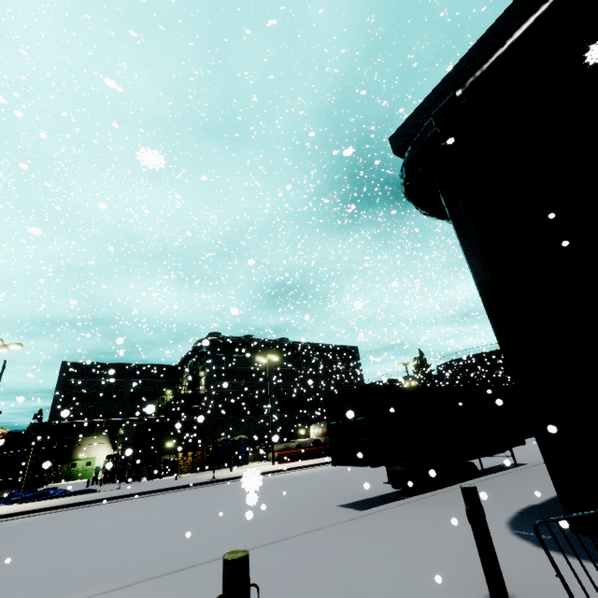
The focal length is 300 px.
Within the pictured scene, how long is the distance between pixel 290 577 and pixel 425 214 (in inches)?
399

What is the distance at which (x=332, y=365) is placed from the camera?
152 ft

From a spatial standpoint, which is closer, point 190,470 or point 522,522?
point 522,522

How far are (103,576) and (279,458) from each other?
22611 mm

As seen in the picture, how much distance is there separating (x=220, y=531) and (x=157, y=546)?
1689mm

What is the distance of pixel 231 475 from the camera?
2205 centimetres

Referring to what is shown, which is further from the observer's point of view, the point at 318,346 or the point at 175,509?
the point at 318,346

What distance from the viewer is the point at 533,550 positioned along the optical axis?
471 cm

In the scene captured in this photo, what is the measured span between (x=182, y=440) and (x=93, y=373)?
70.2ft

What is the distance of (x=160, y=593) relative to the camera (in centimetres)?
462

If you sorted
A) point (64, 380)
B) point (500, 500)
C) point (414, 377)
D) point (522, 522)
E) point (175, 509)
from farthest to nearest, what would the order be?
point (414, 377) > point (64, 380) > point (175, 509) > point (500, 500) > point (522, 522)

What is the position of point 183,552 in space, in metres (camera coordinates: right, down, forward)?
(-2.80, 6.16, 7.26)

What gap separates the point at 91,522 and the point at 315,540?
1102 cm

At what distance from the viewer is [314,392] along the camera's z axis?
139 feet

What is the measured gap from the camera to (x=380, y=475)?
16219 millimetres

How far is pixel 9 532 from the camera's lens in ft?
38.7

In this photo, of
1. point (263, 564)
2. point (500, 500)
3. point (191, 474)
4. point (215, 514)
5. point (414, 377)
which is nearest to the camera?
point (263, 564)

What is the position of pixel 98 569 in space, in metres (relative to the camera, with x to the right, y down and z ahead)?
(-4.52, 6.10, 6.74)

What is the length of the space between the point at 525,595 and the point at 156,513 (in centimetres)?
1342

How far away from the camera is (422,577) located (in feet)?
13.9

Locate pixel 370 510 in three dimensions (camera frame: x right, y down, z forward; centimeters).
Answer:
(191, 564, 797)

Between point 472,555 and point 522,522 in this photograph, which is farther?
point 522,522

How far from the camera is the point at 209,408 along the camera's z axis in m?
34.3
